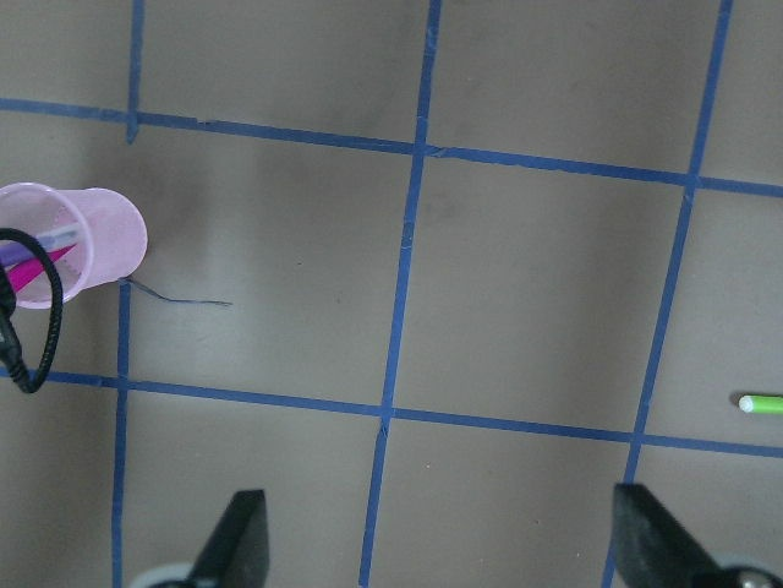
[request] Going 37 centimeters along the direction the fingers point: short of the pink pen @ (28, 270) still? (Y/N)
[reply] N.
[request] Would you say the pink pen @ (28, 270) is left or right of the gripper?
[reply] left
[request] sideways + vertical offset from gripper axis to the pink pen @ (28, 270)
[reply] 28.2 centimeters to the left / 5.2 centimeters up.
